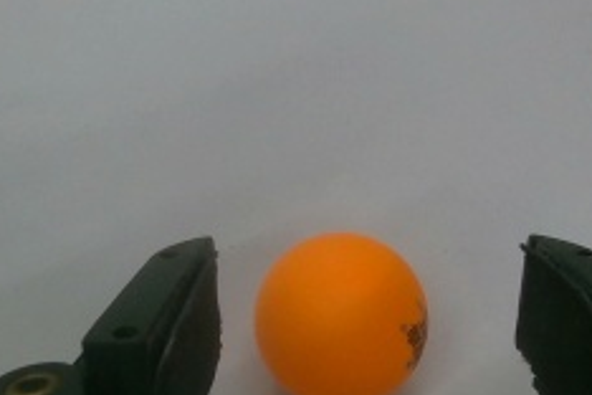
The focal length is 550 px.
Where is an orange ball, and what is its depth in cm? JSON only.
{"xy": [342, 320], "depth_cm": 11.3}
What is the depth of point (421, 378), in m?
0.145
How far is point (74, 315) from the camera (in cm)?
14.5
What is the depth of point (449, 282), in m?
0.159
